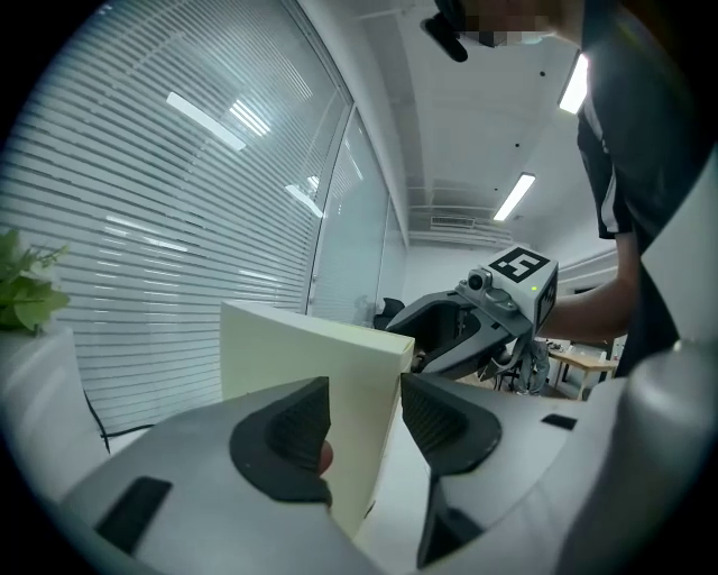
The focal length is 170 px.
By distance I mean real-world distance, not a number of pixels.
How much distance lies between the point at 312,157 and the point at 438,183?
2865mm

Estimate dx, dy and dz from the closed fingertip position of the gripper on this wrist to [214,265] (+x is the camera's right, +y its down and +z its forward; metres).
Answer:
(-0.377, -0.114, 0.238)

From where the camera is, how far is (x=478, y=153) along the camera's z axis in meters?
1.76

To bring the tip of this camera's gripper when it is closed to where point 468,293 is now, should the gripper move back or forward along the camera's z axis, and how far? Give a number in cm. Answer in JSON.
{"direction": "forward", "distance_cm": 7.7}

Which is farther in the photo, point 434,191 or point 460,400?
point 434,191

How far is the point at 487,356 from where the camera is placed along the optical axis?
0.406ft

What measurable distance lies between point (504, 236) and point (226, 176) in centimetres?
439.5

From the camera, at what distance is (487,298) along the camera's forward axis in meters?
0.16

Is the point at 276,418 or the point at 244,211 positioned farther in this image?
the point at 244,211

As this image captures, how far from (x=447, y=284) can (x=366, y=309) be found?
277.5 centimetres

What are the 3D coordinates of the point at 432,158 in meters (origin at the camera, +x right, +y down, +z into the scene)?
(1.107, -2.031, 2.133)

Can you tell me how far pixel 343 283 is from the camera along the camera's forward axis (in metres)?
1.04

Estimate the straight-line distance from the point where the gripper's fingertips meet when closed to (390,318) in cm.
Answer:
158.8

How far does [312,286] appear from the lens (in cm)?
72.7

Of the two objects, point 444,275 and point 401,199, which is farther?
point 444,275

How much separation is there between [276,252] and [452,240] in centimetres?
384.9

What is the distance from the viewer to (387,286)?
7.426 feet

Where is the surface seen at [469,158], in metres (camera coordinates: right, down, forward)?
(1.626, -1.964, 1.909)

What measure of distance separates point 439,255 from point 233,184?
4008 mm

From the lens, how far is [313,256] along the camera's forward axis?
731 mm

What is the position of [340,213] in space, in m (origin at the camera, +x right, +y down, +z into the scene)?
(-0.116, -0.426, 0.902)

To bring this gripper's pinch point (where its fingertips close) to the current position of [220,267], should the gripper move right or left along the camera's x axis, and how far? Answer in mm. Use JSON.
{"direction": "left", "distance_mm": 372}

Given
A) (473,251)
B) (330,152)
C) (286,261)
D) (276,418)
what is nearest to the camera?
(276,418)

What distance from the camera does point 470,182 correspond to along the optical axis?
7.689 ft

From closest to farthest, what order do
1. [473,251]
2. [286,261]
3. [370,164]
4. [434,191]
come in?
1. [286,261]
2. [370,164]
3. [434,191]
4. [473,251]

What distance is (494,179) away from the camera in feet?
6.81

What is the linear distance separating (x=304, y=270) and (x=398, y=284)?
264.9cm
